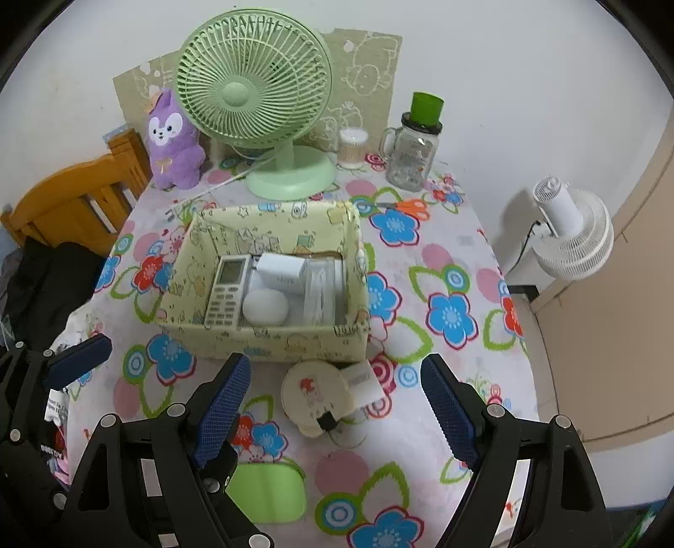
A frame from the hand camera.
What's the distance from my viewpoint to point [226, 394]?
From the lens, point [226, 394] is about 3.5in away.
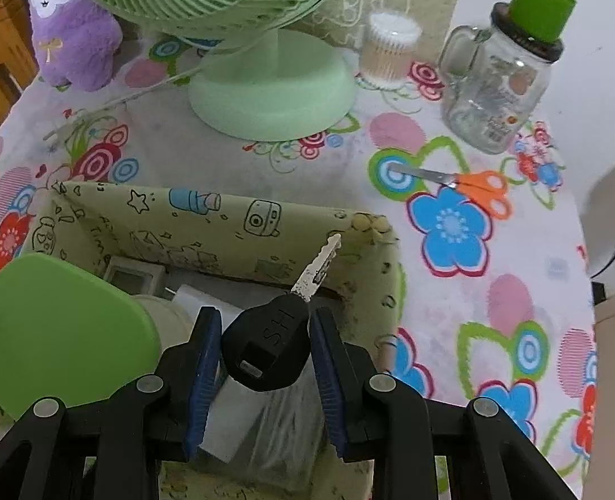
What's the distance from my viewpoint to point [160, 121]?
From the lens, point [160, 121] is about 12.1in away.
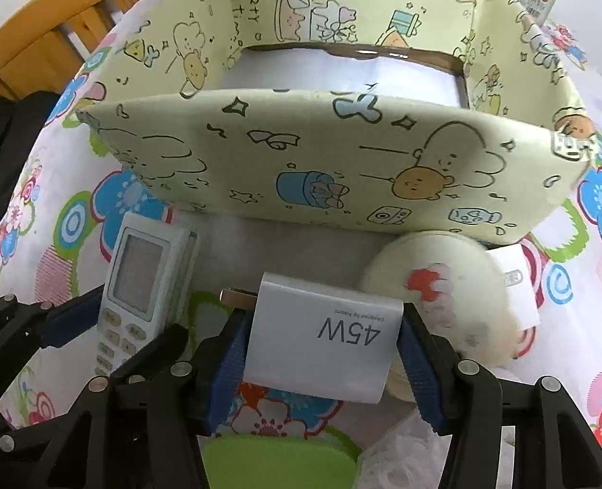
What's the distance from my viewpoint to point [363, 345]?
From the lens, point [363, 345] is about 4.1in away.
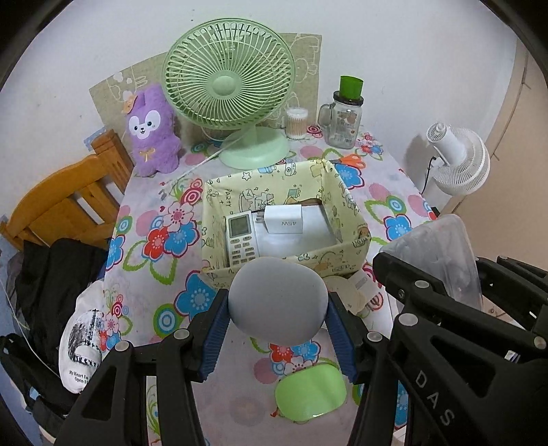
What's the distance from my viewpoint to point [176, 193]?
From the lens, point [176, 193] is about 16.7in away.
